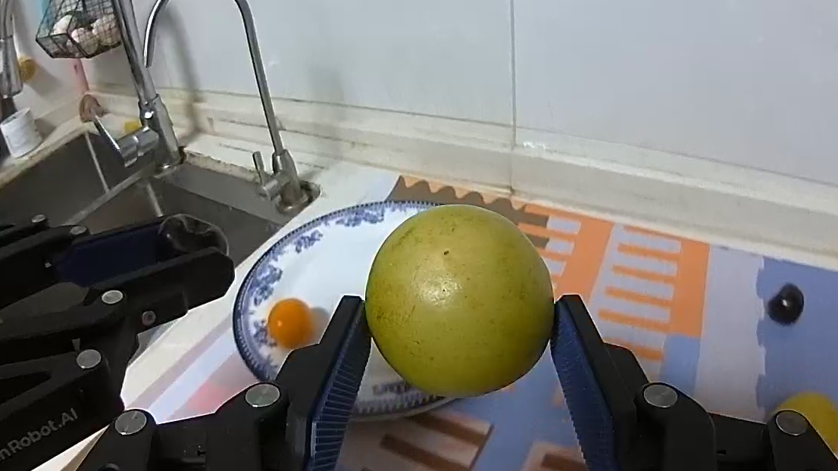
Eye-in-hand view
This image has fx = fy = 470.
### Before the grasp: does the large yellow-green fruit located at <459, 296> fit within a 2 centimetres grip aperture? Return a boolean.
false

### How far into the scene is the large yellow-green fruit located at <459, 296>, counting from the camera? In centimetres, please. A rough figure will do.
It's roughly 10 centimetres from the lens.

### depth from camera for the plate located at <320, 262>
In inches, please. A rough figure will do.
15 inches or so.

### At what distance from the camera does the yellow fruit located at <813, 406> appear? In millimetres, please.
Roughly 175 millimetres from the viewpoint.

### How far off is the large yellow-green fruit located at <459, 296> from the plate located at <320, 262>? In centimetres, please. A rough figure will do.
29 centimetres

